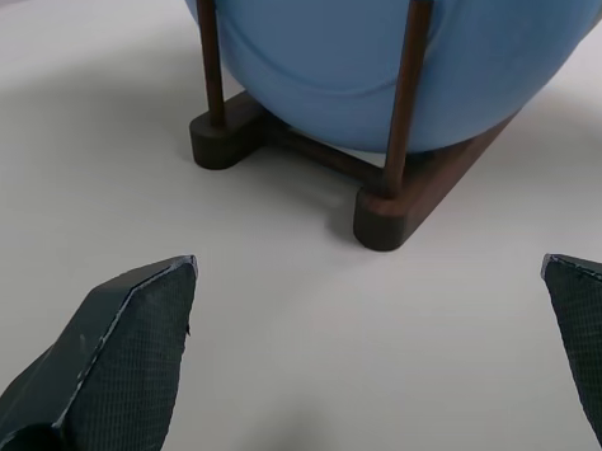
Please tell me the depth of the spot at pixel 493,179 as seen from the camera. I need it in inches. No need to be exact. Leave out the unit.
10
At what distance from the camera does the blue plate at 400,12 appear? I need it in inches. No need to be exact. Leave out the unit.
6
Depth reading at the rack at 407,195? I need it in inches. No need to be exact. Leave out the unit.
8
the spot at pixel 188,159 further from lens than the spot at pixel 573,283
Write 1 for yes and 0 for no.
1
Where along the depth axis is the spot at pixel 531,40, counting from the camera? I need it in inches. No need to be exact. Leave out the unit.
6
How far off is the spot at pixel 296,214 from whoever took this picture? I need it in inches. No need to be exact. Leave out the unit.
9
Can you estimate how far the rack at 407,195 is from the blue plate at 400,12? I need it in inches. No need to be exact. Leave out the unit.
3
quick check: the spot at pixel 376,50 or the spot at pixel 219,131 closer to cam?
spot at pixel 376,50
